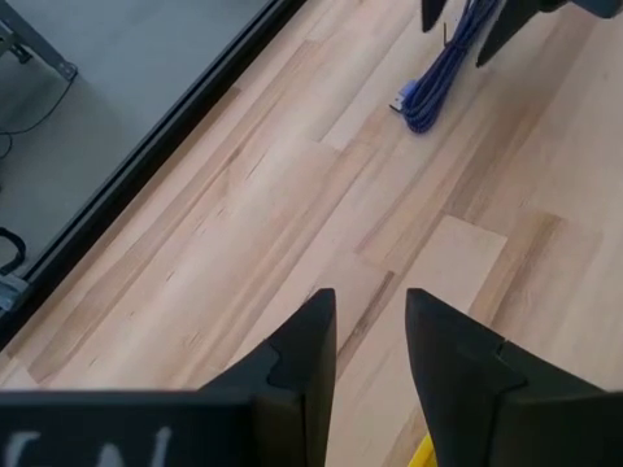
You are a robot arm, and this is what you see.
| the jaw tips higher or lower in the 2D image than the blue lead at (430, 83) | Lower. |
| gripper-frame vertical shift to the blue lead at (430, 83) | Up: 2.2 inches. |
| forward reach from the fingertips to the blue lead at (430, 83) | 9.6 inches. |
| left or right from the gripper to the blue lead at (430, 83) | Right. |
